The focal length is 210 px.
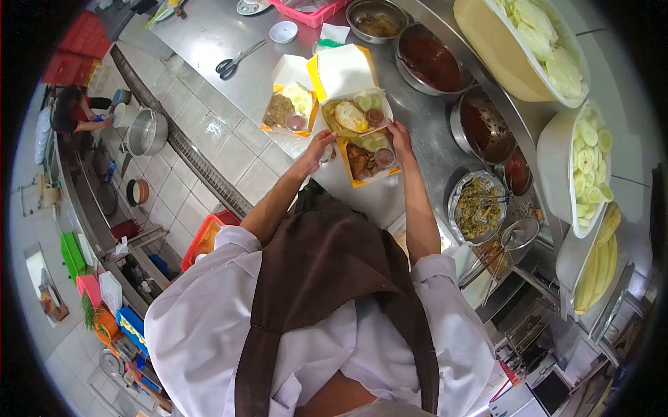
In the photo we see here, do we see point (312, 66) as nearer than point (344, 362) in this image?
No

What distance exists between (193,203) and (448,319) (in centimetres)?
187.4

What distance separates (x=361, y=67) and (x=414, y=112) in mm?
247

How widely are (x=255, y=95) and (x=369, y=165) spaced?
45.6 cm

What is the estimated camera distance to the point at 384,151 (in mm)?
616

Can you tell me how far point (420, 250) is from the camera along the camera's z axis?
450 millimetres

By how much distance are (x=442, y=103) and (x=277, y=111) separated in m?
0.550

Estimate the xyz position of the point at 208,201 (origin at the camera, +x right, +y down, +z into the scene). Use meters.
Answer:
(-1.063, -0.125, 1.510)

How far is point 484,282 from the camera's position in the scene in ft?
2.463

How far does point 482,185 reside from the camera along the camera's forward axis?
24.37 inches

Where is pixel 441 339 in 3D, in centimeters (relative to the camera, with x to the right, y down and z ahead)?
(11.6, 14.0, 19.3)

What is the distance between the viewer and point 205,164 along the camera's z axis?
1.481m

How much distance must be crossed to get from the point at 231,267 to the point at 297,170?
34.5 cm

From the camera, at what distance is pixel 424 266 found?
389mm

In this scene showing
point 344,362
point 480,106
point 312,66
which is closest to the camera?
point 344,362

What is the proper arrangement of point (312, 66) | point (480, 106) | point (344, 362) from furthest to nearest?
point (480, 106) > point (312, 66) > point (344, 362)

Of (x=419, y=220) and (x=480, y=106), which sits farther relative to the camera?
(x=480, y=106)

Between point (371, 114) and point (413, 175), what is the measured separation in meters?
0.216

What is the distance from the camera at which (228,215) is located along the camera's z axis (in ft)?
4.978

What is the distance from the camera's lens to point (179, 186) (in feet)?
4.744

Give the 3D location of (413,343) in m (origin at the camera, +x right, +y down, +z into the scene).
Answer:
(0.078, 0.134, 0.188)

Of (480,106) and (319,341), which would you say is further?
(480,106)

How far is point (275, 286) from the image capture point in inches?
8.39
